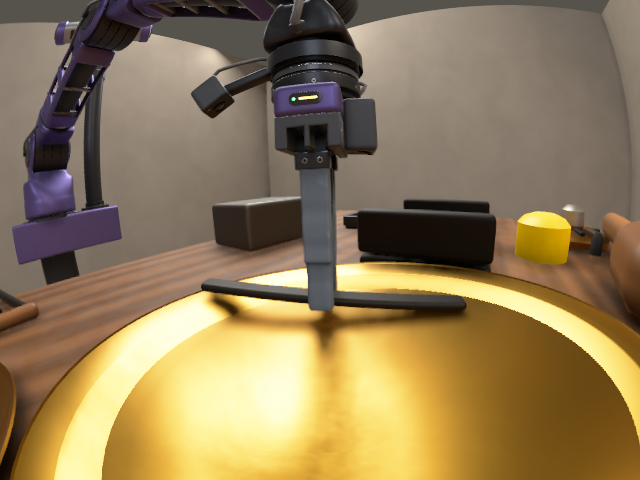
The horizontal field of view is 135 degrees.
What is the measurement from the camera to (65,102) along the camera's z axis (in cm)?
29.4

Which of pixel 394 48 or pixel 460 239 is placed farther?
pixel 394 48

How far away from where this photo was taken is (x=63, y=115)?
31.2 centimetres

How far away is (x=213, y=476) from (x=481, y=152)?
2.108 meters

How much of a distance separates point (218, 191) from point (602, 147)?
3.250m

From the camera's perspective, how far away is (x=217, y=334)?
0.179 meters

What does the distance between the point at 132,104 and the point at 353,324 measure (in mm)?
2318

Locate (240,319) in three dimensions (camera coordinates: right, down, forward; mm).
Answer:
(-63, 63, 202)

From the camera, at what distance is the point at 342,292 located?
0.681ft

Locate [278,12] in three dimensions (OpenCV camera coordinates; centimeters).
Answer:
(-2.8, -15.6, 13.9)

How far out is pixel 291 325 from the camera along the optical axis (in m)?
0.192

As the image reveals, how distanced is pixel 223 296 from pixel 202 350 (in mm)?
69

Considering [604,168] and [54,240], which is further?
[604,168]

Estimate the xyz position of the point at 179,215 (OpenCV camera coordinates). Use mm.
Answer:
(-1198, -209, 2097)

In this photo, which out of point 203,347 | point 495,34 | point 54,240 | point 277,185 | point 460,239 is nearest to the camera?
point 203,347

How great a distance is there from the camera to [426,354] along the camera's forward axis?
0.145 meters

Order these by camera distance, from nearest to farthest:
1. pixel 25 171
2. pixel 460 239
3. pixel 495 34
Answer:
pixel 460 239 → pixel 25 171 → pixel 495 34

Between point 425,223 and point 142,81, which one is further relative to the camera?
point 142,81

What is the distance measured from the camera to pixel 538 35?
112.0 centimetres

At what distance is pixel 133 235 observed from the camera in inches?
69.03

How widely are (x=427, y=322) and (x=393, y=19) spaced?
8.258ft

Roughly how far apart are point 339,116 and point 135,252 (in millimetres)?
2190

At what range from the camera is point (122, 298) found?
246 mm
